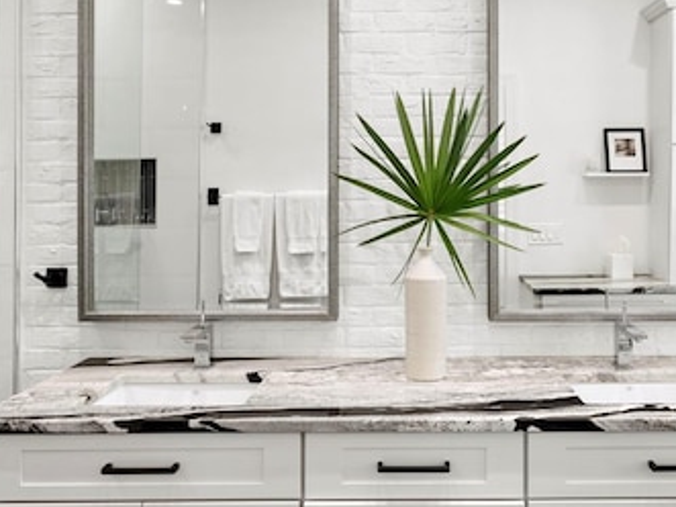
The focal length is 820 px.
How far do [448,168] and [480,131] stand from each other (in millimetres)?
295

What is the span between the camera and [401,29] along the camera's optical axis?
238 centimetres

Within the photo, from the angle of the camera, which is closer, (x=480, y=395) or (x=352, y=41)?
(x=480, y=395)

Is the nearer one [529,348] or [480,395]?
[480,395]

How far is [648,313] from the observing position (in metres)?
2.33

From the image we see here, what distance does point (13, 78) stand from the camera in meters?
2.50

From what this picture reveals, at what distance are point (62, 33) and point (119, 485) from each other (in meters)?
1.31

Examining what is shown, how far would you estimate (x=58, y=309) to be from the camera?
8.40 feet

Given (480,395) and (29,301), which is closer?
(480,395)

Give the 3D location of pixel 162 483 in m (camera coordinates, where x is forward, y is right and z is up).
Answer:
(1.95, -0.39, -0.51)

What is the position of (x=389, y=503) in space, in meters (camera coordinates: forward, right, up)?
(1.90, 0.12, -0.56)

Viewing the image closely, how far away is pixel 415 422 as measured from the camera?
6.11 feet

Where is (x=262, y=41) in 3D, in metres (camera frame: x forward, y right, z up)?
(2.39, -0.22, 0.61)

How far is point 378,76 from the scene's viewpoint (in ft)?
7.85

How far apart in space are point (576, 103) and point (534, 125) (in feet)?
0.46

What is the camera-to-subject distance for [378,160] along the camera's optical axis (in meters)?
2.41

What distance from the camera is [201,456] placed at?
194 centimetres

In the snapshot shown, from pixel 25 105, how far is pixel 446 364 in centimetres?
144

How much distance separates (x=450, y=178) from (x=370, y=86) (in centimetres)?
44

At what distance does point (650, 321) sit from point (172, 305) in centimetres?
141

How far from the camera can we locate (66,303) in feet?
8.39
